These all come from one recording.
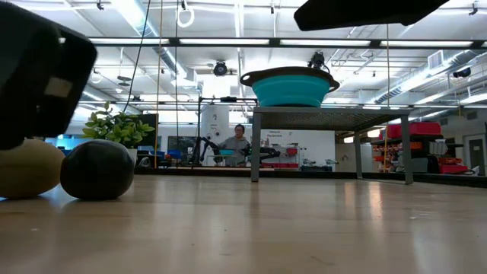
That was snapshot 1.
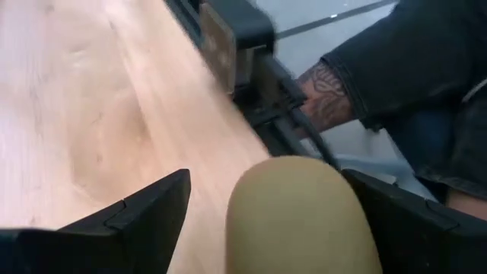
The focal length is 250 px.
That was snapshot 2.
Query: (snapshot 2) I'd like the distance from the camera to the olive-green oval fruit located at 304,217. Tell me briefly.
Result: About 76 mm.
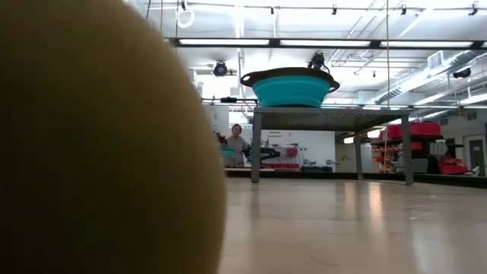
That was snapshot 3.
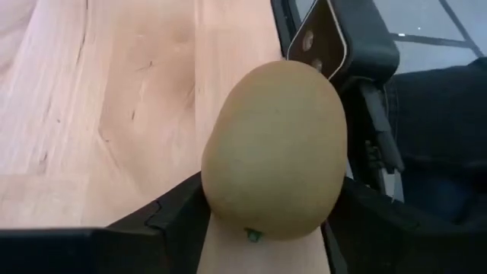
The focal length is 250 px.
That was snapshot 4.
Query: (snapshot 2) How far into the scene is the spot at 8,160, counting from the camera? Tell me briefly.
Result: Roughly 145 mm from the viewpoint.
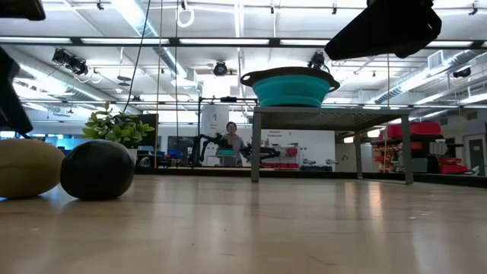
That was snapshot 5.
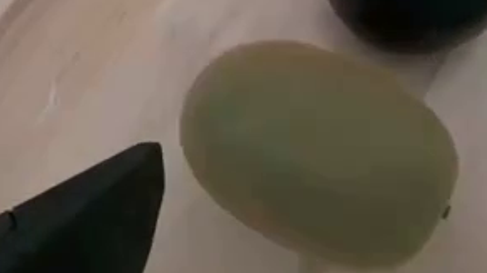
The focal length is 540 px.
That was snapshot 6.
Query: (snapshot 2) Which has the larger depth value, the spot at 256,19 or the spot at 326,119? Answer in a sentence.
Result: I think the spot at 326,119.
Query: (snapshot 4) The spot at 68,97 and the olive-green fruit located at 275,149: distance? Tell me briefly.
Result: Around 112 mm, point to point.
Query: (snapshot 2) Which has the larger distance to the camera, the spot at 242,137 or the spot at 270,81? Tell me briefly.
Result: Probably the spot at 242,137.
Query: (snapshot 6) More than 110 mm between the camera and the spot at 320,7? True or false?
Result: true
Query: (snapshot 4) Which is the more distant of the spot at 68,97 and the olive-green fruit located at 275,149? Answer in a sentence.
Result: I'd go with the spot at 68,97.
